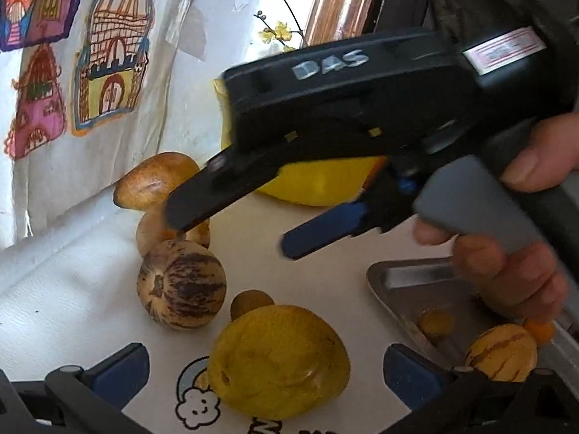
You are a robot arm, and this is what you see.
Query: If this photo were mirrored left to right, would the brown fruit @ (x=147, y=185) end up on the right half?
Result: yes
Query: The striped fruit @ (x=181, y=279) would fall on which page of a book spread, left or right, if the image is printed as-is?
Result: left
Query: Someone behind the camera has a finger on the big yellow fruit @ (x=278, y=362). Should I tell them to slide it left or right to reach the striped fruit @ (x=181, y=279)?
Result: left
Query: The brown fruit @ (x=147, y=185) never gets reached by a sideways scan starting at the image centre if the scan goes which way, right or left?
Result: right
